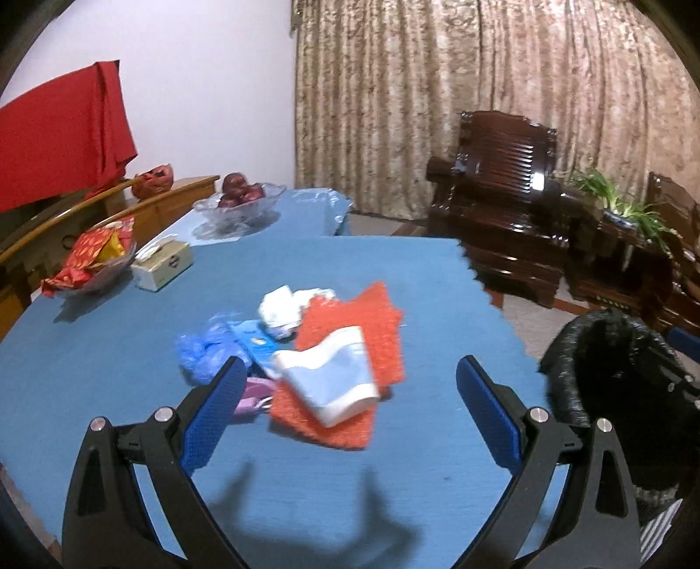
Depth reading at the spot at x=233, y=152? Use a full sentence. Answer: The depth of the spot at x=233, y=152 is 1.74 m.
What's the camera depth reading for the spot at x=473, y=190? Use a full sentence. Answer: The spot at x=473, y=190 appears at a camera distance of 1.59 m.
the spot at x=393, y=464 or the spot at x=506, y=258 nearer to camera
Use a full sentence. Answer: In this photo, of the spot at x=393, y=464 and the spot at x=506, y=258, the one closer to the camera is the spot at x=393, y=464.
What depth does the camera see the spot at x=408, y=109 at? Use a full sentence. Answer: Measured from the camera, the spot at x=408, y=109 is 1.78 m away.
